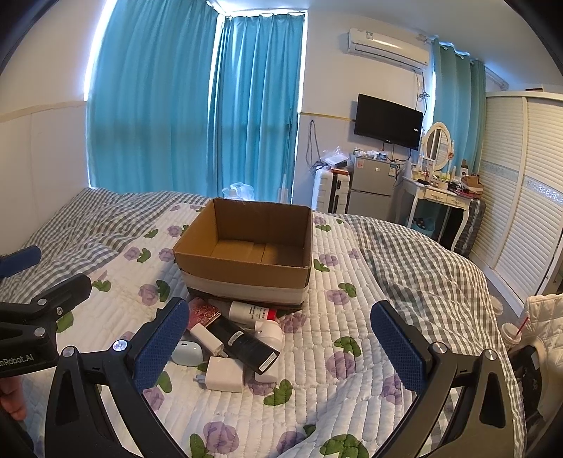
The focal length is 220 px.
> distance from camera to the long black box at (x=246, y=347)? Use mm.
268 mm.
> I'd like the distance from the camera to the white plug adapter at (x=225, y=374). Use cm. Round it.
24 cm.
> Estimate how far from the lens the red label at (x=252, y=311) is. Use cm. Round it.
34 cm.
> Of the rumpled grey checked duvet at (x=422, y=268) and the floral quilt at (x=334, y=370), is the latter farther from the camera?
No.
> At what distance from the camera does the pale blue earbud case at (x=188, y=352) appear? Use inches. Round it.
10 in.
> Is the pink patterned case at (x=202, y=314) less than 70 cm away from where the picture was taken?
Yes.
